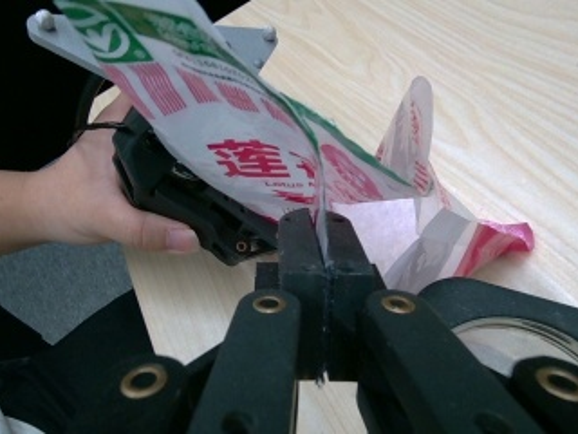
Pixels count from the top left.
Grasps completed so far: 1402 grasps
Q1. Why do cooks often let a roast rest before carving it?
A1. Resting lets the juices settle so that less of them runs out when the meat is cut.

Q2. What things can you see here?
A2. I can see a printed plastic bag, black gripper jaws, a person's hand holding a black device, and a light wooden table.

Q3. Which is the closer of the two, the surface at 201,212 or the surface at 168,306?
A3. The surface at 201,212

Q4. Work out whether the bag at pixel 257,152 or the tabletop at pixel 530,109 is the more distant one.
A4. The tabletop

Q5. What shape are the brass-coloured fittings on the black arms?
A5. Round, like small rings

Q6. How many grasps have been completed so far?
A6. So far, 1402 grasps have been completed.

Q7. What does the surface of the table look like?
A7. It has a pale wood grain with fine streaks running across it.

Q8. Are the camera and the surface at 533,219 separated by more than 52 centimeters? True or false?
A8. False

